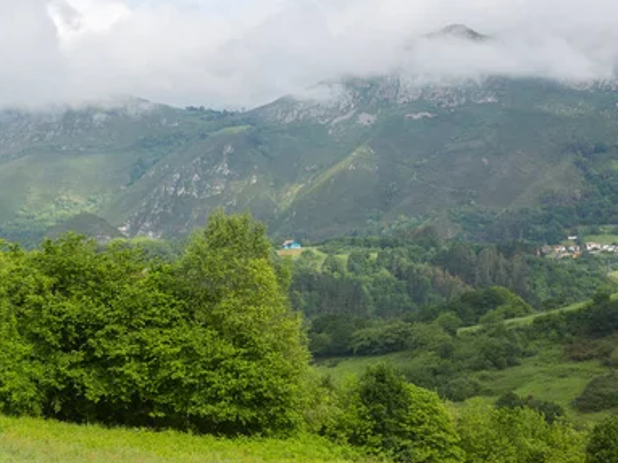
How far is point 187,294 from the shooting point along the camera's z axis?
4187 centimetres

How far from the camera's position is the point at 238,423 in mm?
39600

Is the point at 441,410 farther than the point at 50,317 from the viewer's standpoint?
Yes

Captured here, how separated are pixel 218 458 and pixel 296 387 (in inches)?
431

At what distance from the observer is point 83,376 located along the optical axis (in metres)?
36.8

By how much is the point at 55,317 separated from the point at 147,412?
7.76m

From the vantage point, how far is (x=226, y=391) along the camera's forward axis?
37961mm

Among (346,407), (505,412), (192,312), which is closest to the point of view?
(192,312)

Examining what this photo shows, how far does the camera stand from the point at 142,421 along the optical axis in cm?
3937

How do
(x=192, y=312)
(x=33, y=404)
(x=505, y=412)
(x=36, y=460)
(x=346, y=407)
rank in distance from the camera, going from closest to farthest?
1. (x=36, y=460)
2. (x=33, y=404)
3. (x=192, y=312)
4. (x=346, y=407)
5. (x=505, y=412)

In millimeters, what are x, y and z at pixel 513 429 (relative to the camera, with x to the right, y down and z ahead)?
(20750, 20137, 68840)

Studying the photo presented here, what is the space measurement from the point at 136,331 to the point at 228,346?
5429 millimetres

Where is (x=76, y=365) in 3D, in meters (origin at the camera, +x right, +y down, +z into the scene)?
(-13.28, 7.65, 37.52)

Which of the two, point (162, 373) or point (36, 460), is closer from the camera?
point (36, 460)

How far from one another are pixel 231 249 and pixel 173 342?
891cm

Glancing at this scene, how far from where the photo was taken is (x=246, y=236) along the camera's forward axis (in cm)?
4749

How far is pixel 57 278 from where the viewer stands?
131ft

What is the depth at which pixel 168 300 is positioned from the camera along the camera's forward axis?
40.1m

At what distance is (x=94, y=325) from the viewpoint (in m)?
38.2

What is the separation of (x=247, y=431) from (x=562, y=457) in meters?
39.9

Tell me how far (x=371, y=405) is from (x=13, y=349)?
102ft

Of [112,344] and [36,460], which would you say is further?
[112,344]

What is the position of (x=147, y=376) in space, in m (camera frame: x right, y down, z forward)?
(-9.17, 8.24, 37.46)
